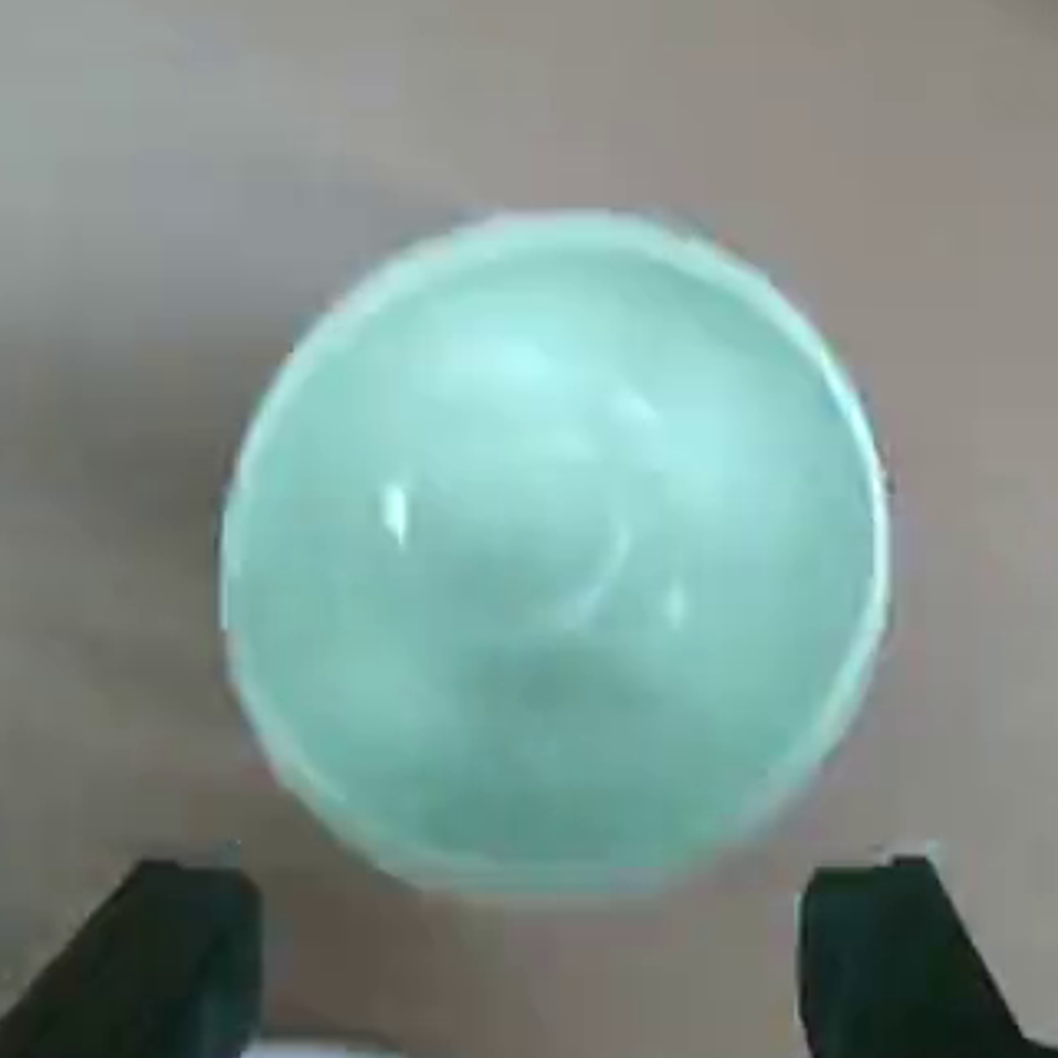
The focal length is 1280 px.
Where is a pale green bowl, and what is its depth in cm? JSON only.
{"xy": [555, 545], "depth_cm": 26.8}
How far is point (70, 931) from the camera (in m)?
0.265
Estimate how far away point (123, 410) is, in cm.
25.5
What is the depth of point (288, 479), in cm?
22.4
